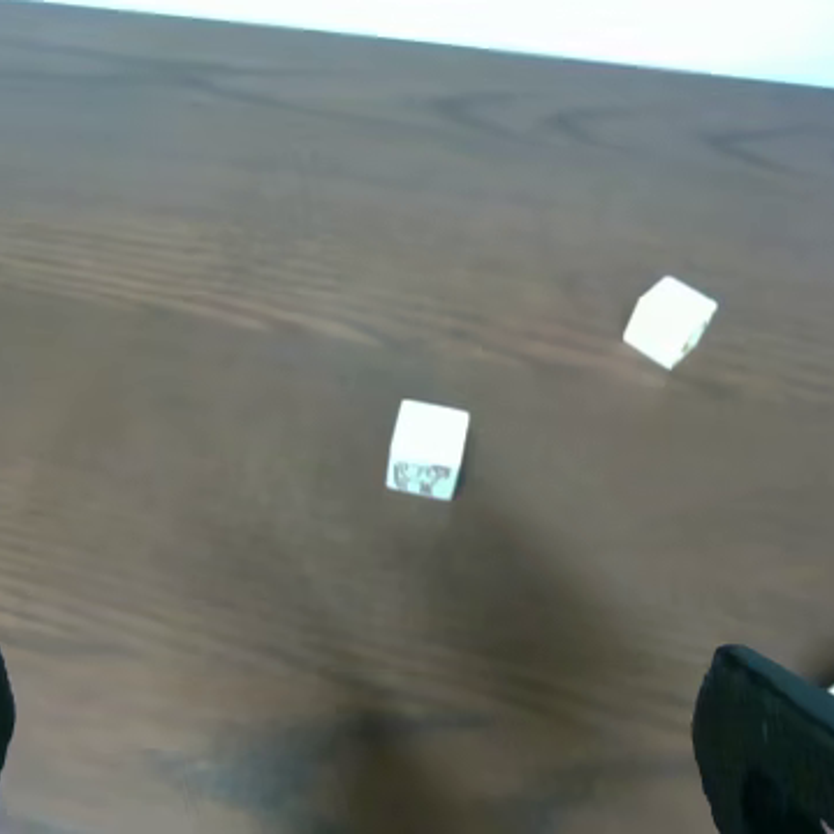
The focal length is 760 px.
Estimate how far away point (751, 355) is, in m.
0.401
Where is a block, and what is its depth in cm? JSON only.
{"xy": [672, 311], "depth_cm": 37.7}
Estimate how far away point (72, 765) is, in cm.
26.7
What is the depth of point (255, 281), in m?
0.425
